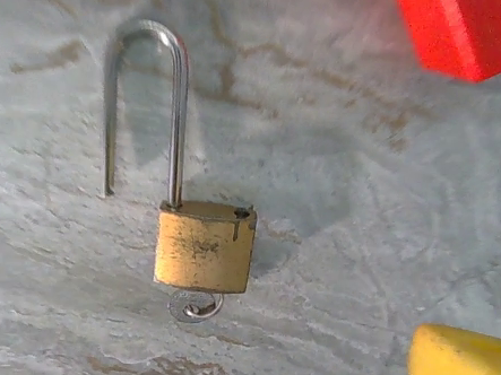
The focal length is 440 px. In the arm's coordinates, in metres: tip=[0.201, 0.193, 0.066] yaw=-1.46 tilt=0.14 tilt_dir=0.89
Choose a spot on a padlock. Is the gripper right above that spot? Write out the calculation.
Padlock: at (206, 244)
Where the gripper would land: (206, 252)
Error right in the image ≈ 0.000 m
Error up in the image ≈ 0.002 m
Image right, in the arm's axes = (cos(yaw), sin(yaw)) = (cos(-1.46), sin(-1.46)) = (0.111, -0.994)
Image up, in the arm's axes = (-sin(yaw), cos(yaw)) = (0.994, 0.111)
Move = error right · image right + error up · image up = 0.000 · (0.111, -0.994) + 0.002 · (0.994, 0.111) = (0.002, 0.000) m
Goal = tip + move = (0.201, 0.193) + (0.002, 0.000) = (0.203, 0.193) m
Distance to move = √(0.002² + 0.000²) = 0.002 m
Lined up (within 0.02 m)? 0.002 < 0.02, so yes
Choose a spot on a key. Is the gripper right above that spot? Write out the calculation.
Key: at (187, 311)
Where the gripper would land: (206, 252)
Error right in the image ≈ -0.008 m
Error up in the image ≈ -0.032 m
Image right, in the arm's axes = (cos(yaw), sin(yaw)) = (cos(-1.46), sin(-1.46)) = (0.111, -0.994)
Image up, in the arm's axes = (-sin(yaw), cos(yaw)) = (0.994, 0.111)
Move = error right · image right + error up · image up = -0.008 · (0.111, -0.994) + (-0.032) · (0.994, 0.111) = (-0.033, 0.004) m
Goal = tip + move = (0.201, 0.193) + (-0.033, 0.004) = (0.168, 0.197) m
Distance to move = √((-0.033)² + 0.004²) = 0.033 m
Lined up (within 0.02 m)? 0.033 ≥ 0.02, so no
